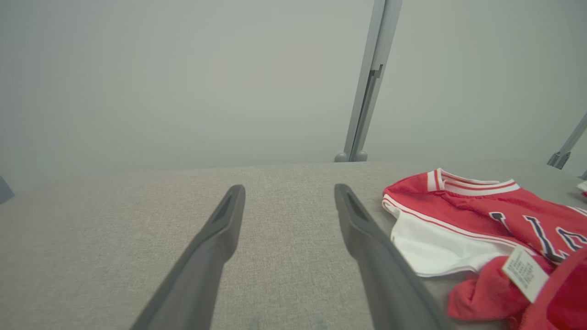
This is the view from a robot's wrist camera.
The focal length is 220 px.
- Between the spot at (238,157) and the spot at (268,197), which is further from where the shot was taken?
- The spot at (238,157).
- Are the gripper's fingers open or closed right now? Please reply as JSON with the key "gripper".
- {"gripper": "open"}
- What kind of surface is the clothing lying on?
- A plain greyish-beige surface
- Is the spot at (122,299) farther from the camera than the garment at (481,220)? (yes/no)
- No.
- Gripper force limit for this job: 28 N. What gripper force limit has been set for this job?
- 28 N
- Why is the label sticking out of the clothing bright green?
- The label isn't green; it's white.
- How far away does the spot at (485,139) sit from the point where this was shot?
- About 81.6 centimeters.
